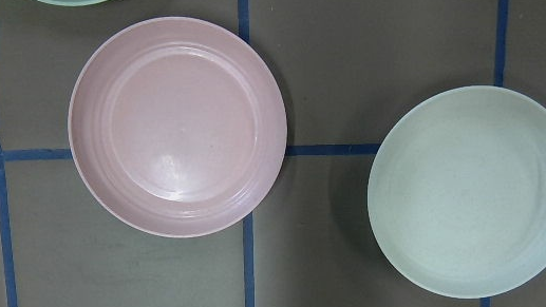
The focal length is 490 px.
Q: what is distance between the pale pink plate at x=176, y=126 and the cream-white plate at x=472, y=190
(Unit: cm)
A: 29.5
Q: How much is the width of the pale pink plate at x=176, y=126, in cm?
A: 20.3
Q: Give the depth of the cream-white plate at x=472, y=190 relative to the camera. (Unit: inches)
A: 18.9
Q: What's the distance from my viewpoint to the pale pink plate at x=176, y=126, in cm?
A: 47.2
